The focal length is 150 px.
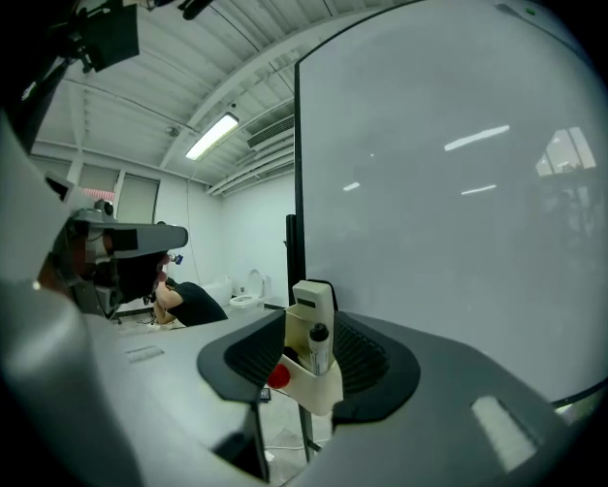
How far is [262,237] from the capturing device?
3.091 meters

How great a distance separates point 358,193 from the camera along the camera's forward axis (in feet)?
0.671

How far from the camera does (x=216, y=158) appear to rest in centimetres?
251.8

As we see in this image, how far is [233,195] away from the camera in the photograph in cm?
361.3

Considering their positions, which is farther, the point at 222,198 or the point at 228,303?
the point at 222,198

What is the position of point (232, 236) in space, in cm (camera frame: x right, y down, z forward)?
(-188.3, -18.5, 362.6)

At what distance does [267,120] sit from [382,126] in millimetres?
2337

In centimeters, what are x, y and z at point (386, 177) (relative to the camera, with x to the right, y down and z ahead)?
(11.4, -9.2, 17.5)

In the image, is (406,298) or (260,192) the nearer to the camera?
(406,298)

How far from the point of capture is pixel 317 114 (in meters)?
0.250

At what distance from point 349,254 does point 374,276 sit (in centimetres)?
5.0

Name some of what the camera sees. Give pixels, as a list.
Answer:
- cream holder (312, 387)
- whiteboard (452, 189)

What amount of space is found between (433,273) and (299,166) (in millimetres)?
299

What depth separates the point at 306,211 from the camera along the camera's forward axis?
273 mm

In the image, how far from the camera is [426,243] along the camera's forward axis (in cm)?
14.6

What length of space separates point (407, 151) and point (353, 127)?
0.344 feet

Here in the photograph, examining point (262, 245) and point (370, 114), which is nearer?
point (370, 114)

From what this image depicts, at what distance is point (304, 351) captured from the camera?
204mm
